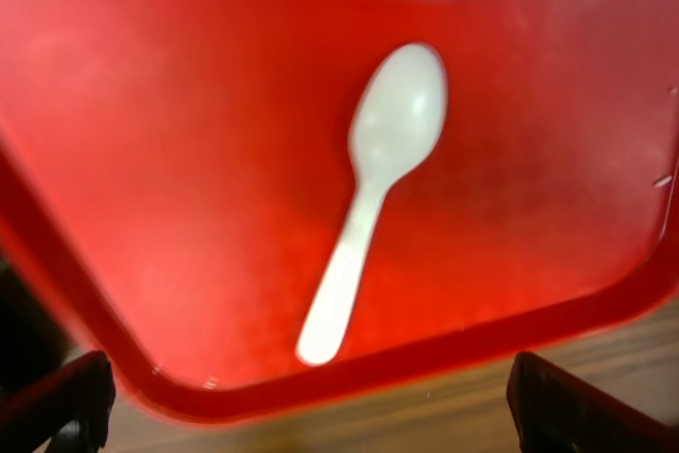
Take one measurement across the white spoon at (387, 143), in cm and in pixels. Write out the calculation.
True size ≈ 13.2 cm
Endpoints: (307, 314), (432, 49)
Apparent size = √((432 − 307)² + (314 − 49)²) = 293 px
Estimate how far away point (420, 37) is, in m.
0.148
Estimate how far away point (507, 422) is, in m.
0.271
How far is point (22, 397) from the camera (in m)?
0.070
